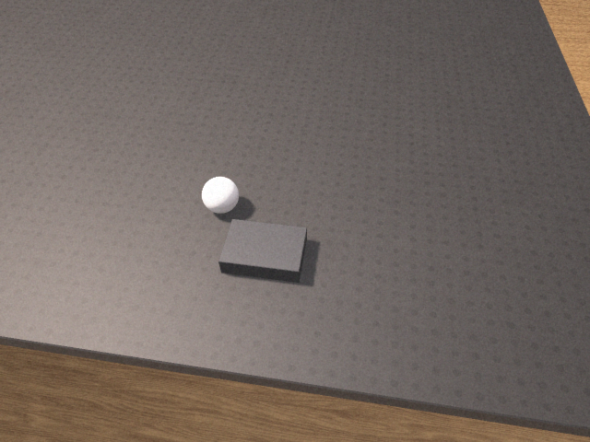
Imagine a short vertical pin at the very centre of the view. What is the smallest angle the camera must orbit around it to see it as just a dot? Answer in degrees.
40
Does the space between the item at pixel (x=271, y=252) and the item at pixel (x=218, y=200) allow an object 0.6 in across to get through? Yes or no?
yes
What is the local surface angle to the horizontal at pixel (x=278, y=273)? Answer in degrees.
89
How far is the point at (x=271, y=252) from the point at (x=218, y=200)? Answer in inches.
5.0
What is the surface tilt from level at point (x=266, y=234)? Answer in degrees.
0
